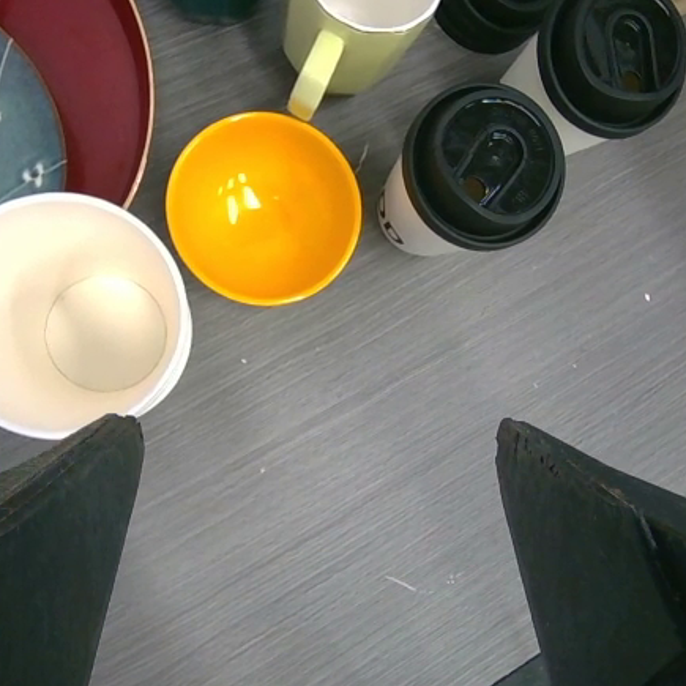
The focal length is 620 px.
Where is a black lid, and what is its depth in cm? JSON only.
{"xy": [611, 51], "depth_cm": 32.5}
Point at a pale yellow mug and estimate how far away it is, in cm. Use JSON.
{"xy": [352, 26], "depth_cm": 30.9}
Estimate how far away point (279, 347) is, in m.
0.414
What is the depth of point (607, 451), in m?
0.460
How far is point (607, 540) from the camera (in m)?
0.092
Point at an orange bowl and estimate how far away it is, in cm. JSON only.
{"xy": [264, 196], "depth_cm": 39.2}
